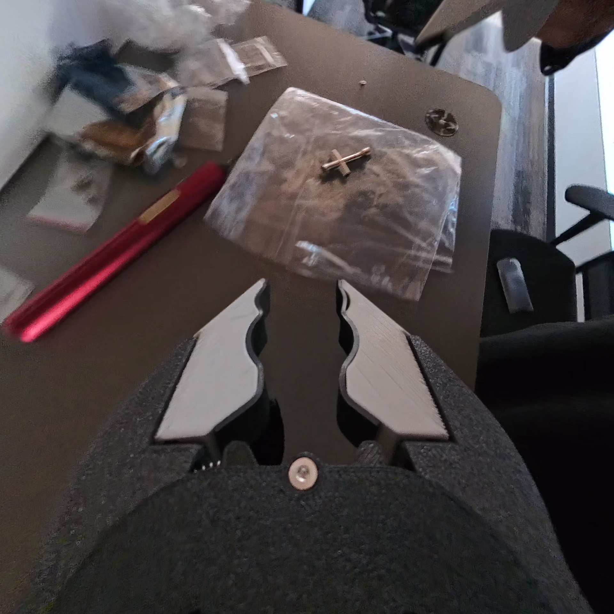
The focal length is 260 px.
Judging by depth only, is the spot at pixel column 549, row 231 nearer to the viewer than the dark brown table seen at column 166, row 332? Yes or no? No.
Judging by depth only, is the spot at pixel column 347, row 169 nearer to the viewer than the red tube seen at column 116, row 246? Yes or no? No.
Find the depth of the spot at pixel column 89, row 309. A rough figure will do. 17cm.
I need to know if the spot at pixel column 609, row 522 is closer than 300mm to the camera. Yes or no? Yes.
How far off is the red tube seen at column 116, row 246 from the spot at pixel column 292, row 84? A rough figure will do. 22cm.
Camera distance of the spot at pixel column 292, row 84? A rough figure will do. 24cm.
